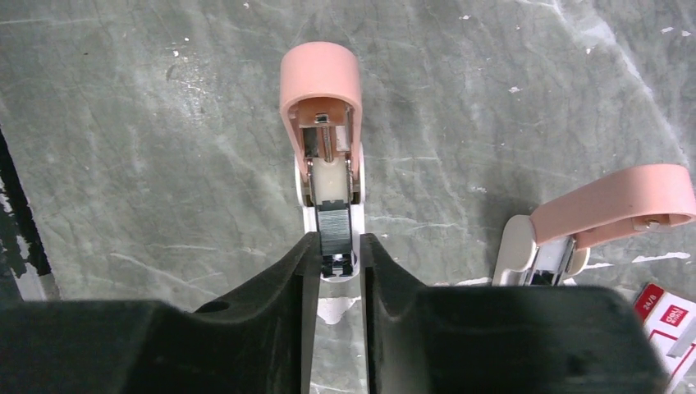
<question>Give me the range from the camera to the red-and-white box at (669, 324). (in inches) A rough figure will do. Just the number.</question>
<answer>7</answer>
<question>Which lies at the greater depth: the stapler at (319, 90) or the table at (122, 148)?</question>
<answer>table</answer>
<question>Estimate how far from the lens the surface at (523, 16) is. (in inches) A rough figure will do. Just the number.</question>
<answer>6</answer>
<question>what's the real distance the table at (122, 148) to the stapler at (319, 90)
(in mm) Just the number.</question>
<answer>117</answer>
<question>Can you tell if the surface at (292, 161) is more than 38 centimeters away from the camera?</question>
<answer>Nope</answer>
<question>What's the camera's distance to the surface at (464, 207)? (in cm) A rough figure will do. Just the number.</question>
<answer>17</answer>
